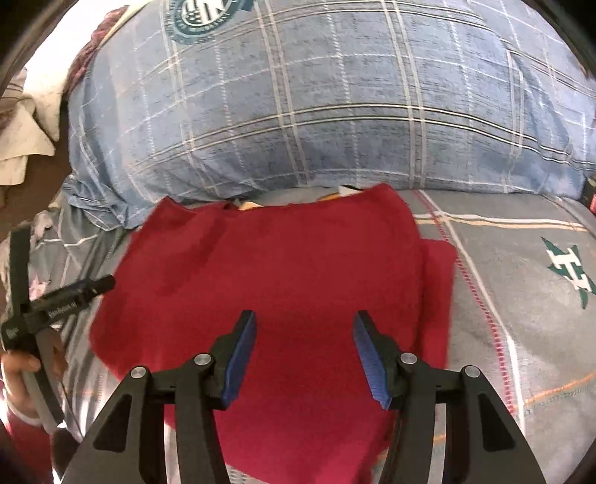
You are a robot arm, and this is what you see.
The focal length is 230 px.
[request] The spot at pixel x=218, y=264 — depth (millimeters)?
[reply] Depth: 206 mm.
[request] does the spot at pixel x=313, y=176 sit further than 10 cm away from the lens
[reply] Yes.
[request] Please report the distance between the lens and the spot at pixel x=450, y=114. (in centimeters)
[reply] Its depth is about 19 cm.
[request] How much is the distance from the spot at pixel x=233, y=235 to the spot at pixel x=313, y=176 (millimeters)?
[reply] Around 141 mm.
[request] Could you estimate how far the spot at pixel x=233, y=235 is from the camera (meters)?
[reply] Around 0.23 m.
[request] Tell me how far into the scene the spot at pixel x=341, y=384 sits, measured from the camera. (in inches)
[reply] The spot at pixel x=341, y=384 sits about 5 in away.
